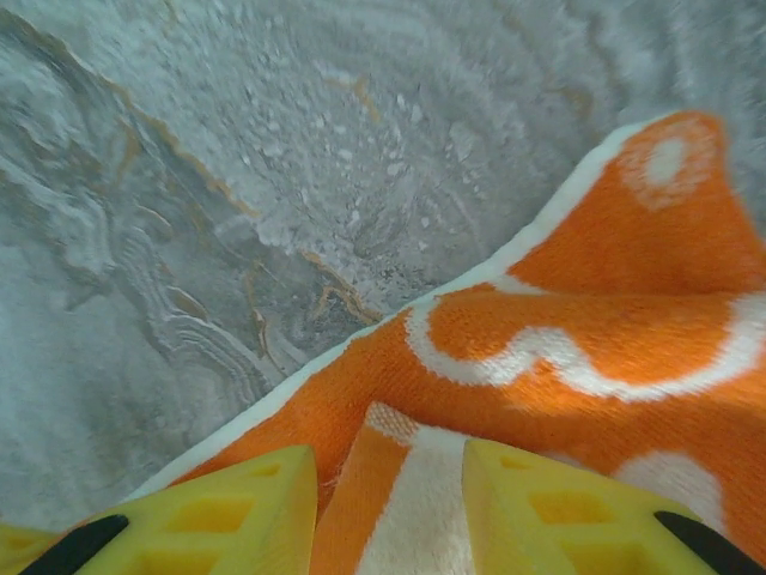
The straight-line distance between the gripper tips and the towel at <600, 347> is 5.0 cm.
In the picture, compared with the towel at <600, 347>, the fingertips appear lower.
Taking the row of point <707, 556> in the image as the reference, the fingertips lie above it.
